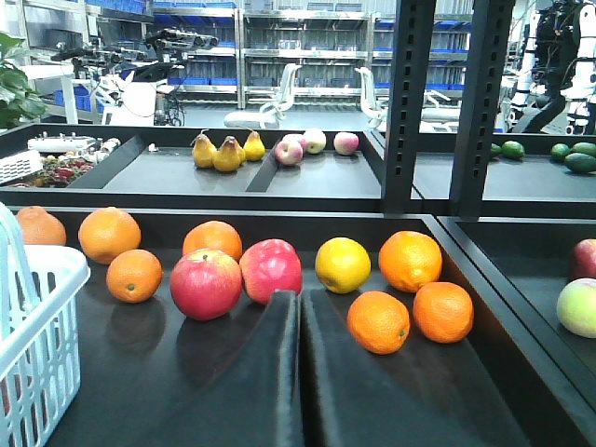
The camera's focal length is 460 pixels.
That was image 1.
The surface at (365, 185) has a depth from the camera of 121.2 cm.
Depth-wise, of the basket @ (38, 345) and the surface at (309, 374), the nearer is the surface at (309, 374).
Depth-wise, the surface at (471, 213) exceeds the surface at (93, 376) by 31.1 cm.
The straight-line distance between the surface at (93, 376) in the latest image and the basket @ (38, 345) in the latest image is 15.3 cm.
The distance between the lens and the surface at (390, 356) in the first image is 56.5 cm.
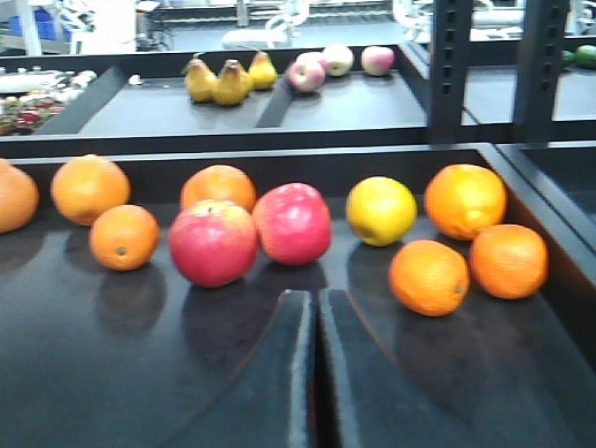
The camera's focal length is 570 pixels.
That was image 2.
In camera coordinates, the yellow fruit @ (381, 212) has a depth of 66.1 cm.
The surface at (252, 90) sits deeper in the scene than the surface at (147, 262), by 68.0 cm.
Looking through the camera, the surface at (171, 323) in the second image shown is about 58.5 cm away.
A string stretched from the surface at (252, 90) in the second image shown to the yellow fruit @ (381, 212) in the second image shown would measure 80.5 cm.
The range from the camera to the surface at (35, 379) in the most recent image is 52.0 cm.
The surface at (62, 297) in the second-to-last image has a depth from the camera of 40.8 cm.
